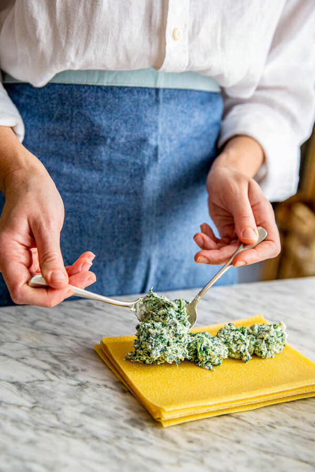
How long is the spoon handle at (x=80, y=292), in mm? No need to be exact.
135 millimeters.
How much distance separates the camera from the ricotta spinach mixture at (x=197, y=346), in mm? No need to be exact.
851 millimeters.
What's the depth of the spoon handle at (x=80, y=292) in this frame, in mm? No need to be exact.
808 millimeters.
